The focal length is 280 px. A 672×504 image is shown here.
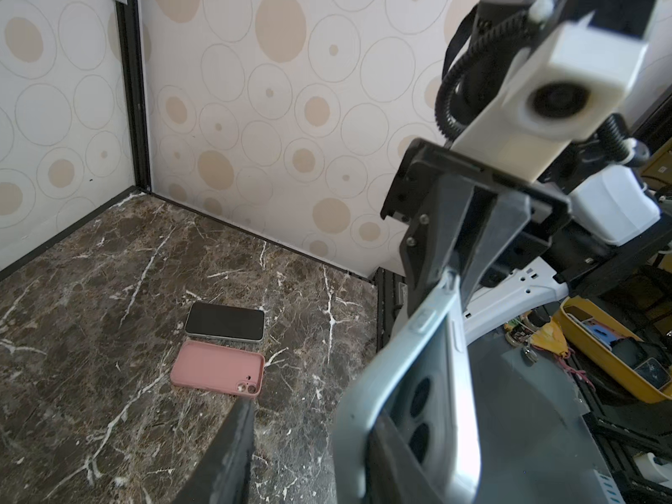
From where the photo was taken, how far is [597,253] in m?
0.403

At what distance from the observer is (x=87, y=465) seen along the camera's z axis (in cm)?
33.0

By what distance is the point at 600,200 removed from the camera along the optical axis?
34.1 centimetres

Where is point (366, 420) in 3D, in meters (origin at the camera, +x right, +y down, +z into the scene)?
(0.008, 0.044, 0.081)

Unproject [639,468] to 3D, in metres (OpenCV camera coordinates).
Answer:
(0.625, 0.421, 0.660)

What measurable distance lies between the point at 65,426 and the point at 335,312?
1.607 ft

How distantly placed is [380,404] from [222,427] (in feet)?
0.148

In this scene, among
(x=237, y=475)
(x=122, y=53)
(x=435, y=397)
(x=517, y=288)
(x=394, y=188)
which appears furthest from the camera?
(x=122, y=53)

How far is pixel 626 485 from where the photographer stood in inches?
23.98

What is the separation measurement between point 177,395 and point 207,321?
5.18 inches

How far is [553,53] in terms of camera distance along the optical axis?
0.370 ft

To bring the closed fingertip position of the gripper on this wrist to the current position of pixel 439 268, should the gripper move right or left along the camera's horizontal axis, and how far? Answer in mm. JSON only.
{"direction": "right", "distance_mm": 64}

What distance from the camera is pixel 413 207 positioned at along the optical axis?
0.208 m

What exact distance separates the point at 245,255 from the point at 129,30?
51.2 cm

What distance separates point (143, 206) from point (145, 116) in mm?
216

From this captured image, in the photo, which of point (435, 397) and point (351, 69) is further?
point (351, 69)

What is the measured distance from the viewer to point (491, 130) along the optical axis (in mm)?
164

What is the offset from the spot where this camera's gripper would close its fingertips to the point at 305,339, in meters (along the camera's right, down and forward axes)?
(-0.055, 0.120, 0.486)

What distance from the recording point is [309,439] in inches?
17.95

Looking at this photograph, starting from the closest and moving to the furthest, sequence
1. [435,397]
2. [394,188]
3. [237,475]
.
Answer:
[237,475]
[435,397]
[394,188]

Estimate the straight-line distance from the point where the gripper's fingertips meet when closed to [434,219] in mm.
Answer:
120

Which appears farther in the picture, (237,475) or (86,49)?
(86,49)

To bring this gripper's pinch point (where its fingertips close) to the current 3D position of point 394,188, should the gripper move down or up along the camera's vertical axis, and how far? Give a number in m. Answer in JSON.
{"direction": "up", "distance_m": 0.092}

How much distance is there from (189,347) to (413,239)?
0.451m

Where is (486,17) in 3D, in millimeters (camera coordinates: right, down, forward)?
(97, -143, 195)

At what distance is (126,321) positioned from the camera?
0.470 metres
